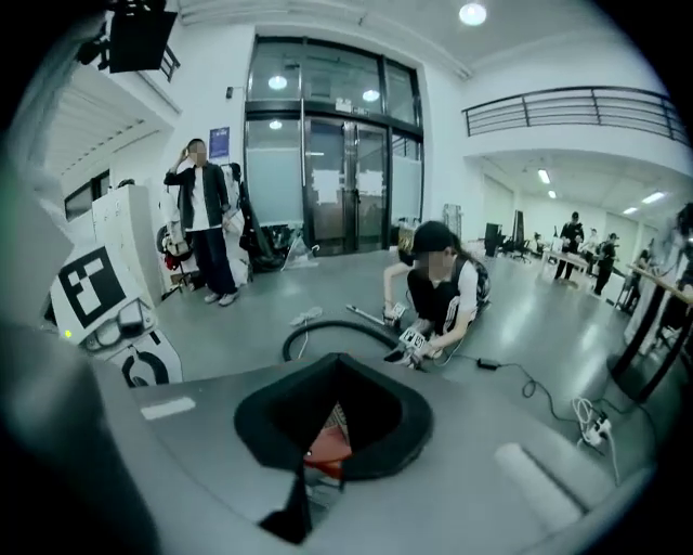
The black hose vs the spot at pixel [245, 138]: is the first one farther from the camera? Nope
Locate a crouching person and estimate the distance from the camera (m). [437, 292], 0.80 m
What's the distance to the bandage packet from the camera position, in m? No bandage packet in view, so I can't say.
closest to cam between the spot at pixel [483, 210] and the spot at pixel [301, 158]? The spot at pixel [301, 158]
